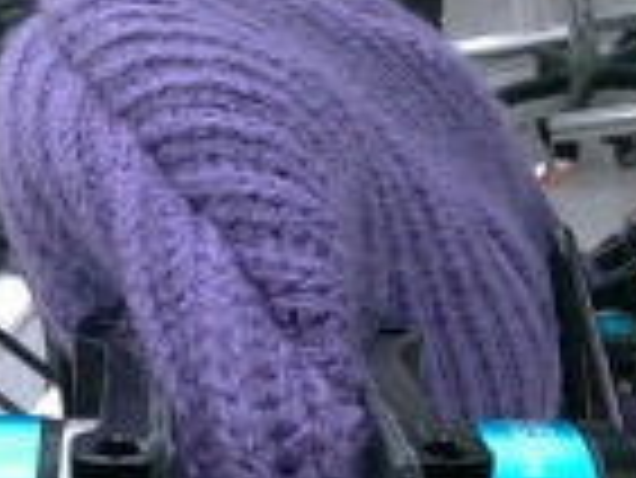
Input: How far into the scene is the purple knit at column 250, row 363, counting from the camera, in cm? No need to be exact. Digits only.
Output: 9
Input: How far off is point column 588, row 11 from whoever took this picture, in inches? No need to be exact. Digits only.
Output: 91
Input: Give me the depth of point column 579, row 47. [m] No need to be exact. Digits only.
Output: 2.29
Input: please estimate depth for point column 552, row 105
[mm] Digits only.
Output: 2305
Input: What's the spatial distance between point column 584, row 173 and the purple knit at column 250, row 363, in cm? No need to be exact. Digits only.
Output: 202
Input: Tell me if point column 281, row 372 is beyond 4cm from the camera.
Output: Yes.
